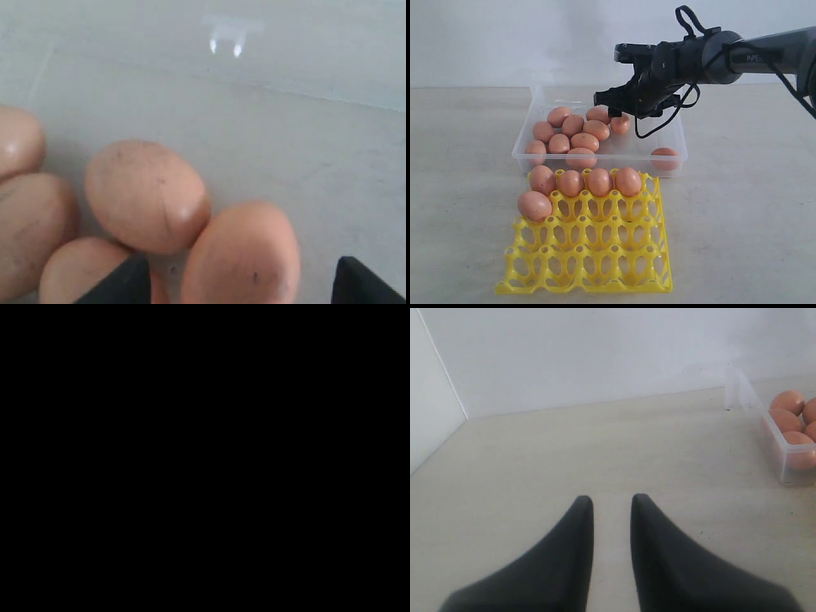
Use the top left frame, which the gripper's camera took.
**how much to nudge the hand left or right for the brown eggs at (241,279)
Use meters.**
0.001 left

**What is the depth gap between the gripper fingertips and the brown eggs at (241,279), along the approach direction only, in meters? Digits only.**
0.010

